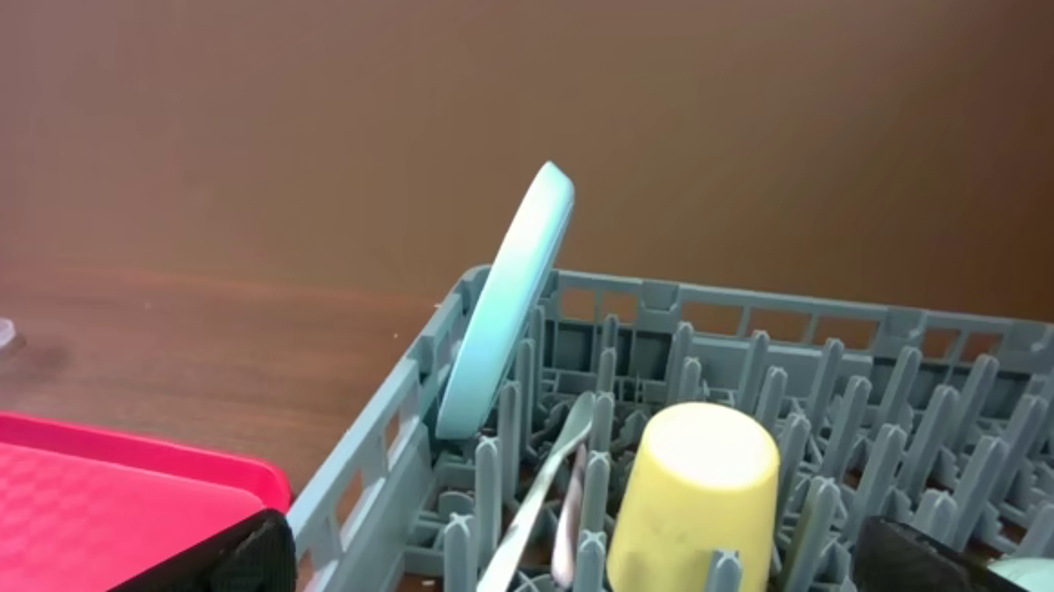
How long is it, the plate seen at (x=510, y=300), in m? 0.151
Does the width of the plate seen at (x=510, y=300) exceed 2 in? No.
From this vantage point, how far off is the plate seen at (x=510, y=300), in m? 0.285
